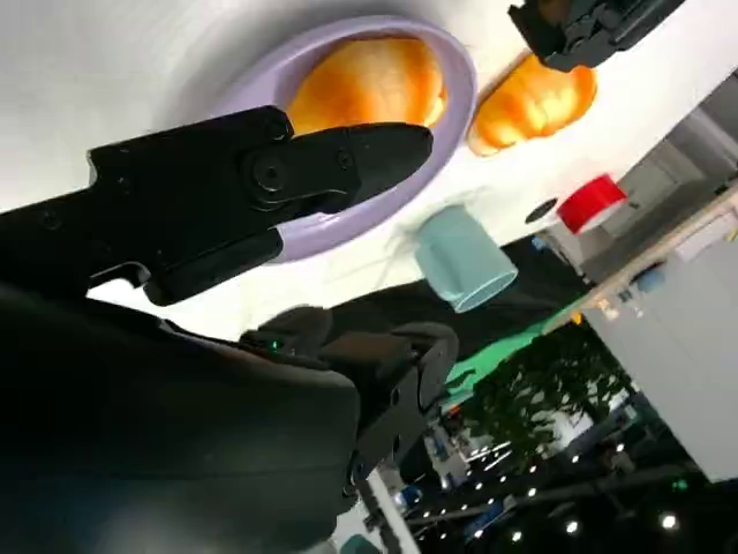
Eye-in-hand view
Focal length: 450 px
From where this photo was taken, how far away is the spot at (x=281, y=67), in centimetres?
20 cm
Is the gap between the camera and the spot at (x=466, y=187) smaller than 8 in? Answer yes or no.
no
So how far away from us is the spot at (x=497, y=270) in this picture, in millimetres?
458 mm
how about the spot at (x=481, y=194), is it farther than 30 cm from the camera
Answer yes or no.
yes
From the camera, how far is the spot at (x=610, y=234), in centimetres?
195 cm
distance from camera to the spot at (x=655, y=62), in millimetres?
446 mm
